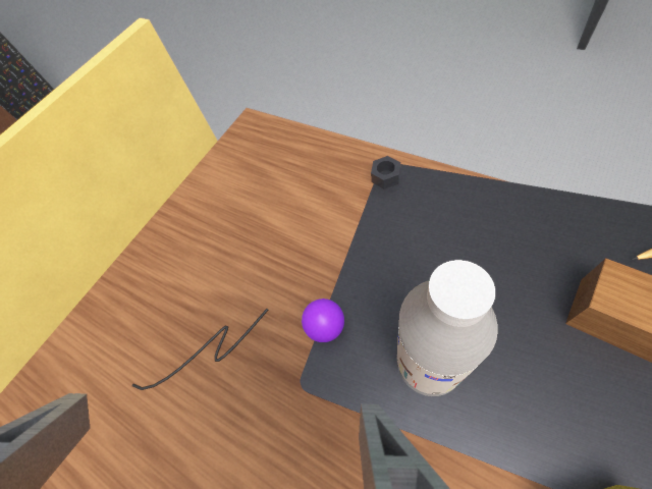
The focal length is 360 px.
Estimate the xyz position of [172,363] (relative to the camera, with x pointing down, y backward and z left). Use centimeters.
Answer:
(11.9, -35.9, 15.4)

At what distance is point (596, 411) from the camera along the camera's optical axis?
0.282 meters

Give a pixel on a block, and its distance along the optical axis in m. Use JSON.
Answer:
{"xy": [615, 308], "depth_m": 0.274}

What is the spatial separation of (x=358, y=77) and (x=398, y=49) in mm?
286

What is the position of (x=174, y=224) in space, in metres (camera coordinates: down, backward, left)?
(-0.025, -0.448, 0.189)

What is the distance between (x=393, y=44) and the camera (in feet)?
6.189

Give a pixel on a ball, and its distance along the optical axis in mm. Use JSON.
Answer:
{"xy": [323, 320], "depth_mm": 313}

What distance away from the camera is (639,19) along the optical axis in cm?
168.0

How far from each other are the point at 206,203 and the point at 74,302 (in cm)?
29.8

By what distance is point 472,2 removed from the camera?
6.420 feet

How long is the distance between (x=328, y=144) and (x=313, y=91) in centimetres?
147.7

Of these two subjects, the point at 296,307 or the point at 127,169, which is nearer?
the point at 296,307

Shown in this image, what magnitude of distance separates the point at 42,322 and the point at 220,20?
2.360 metres

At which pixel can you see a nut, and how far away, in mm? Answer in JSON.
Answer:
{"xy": [384, 166], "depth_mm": 427}

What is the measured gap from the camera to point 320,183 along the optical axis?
0.443 metres

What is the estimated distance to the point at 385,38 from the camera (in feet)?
6.311

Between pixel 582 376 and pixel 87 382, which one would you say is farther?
pixel 87 382

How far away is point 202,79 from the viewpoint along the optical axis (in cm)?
200.4

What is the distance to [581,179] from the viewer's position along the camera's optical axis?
1.315 metres

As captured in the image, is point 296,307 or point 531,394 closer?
point 531,394

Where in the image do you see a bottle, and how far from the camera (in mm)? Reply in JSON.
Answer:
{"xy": [439, 339], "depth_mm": 191}
